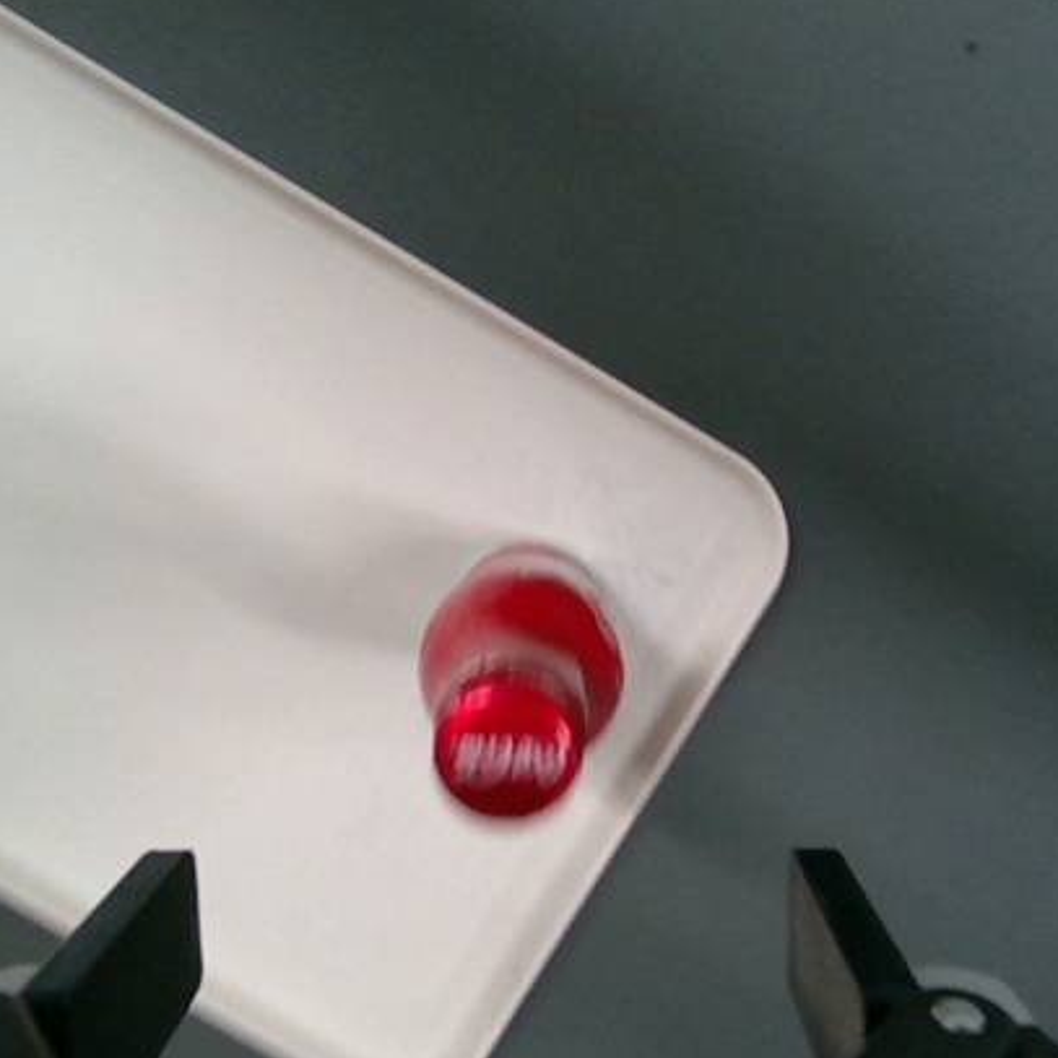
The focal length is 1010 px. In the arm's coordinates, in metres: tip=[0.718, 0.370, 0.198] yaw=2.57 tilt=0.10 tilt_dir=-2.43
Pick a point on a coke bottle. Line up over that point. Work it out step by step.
Coke bottle: at (521, 682)
Spot straight below the gripper: (492, 781)
Gap right in the image ≈ 0.007 m
Gap up in the image ≈ 0.019 m
Image right, in the arm's axes = (cos(yaw), sin(yaw)) = (cos(2.57), sin(2.57)) = (-0.841, 0.541)
Image up, in the arm's axes = (-sin(yaw), cos(yaw)) = (-0.541, -0.841)
Move = gap right * image right + gap up * image up = 0.007 * (-0.841, 0.541) + 0.019 * (-0.541, -0.841) = (-0.016, -0.012) m
New position = tip + move = (0.718, 0.370) + (-0.016, -0.012) = (0.702, 0.358) m
Length of the move = sqrt((-0.016)^2 + (-0.012)^2) = 0.02000 m
Already lined up (within 0.02 m)? 0.02000 >= 0.02, so no
